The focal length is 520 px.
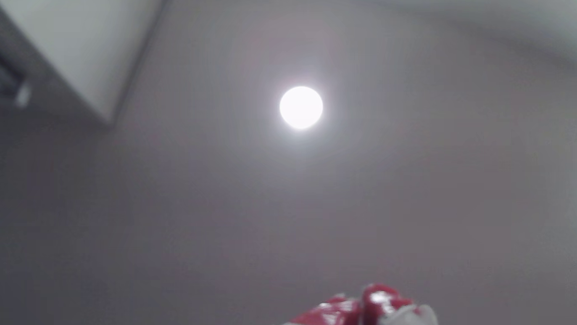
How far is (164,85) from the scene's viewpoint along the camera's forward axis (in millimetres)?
1075

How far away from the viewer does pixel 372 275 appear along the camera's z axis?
985 millimetres

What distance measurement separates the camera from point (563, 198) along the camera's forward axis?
1.035 metres

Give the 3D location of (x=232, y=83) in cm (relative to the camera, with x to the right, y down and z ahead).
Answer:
(-11.9, -16.6, 107.8)

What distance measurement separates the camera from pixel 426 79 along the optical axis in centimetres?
109.7

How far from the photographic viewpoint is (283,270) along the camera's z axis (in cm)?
98.4

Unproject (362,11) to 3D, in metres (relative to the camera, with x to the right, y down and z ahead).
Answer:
(0.165, -0.351, 1.138)

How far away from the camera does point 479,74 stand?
1.107m

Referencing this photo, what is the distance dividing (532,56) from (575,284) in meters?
0.562

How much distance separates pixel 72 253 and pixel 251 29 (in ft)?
2.032

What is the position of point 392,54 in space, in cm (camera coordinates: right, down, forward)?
(22.7, -24.3, 111.0)

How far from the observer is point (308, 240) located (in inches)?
39.38

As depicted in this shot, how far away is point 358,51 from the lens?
1108 mm

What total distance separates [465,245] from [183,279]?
57.0cm

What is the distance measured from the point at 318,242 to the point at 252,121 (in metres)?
0.279

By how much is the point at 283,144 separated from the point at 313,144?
0.060 metres

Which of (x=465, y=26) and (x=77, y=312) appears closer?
(x=77, y=312)

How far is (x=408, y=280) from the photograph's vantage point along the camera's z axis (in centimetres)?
98.4

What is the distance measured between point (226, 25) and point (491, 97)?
2.016 ft
